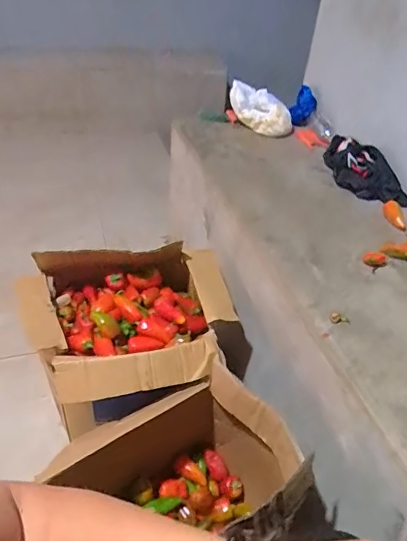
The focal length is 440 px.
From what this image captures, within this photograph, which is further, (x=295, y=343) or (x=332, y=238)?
(x=332, y=238)

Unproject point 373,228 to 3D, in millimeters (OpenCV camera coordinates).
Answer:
(372, -93, 980)

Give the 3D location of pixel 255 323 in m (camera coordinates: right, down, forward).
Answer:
(0.110, 0.113, 0.936)

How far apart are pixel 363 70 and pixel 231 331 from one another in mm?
736

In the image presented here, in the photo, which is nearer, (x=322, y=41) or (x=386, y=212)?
(x=386, y=212)

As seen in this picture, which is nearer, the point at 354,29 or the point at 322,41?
the point at 354,29

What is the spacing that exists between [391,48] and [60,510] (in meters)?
1.144

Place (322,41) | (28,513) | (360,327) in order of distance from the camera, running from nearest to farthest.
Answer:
(28,513)
(360,327)
(322,41)

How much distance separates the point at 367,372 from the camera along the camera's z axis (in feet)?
2.192

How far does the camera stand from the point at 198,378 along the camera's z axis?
2.764 ft

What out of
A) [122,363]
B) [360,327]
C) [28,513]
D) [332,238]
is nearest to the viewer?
[28,513]

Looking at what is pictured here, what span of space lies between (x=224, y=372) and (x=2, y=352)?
758 millimetres

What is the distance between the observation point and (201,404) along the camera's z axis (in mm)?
849

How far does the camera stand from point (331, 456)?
69.0 cm

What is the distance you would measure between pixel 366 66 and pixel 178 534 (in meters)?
1.154

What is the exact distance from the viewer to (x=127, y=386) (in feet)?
2.703

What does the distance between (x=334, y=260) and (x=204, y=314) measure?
0.307m

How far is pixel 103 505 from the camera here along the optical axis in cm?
31.6

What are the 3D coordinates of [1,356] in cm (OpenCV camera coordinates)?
(-57.1, 24.3, 124.6)

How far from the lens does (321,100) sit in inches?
50.51

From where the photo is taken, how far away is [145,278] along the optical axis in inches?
40.82

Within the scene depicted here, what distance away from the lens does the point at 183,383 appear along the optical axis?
0.845 m

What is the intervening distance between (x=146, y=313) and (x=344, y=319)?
0.448 meters
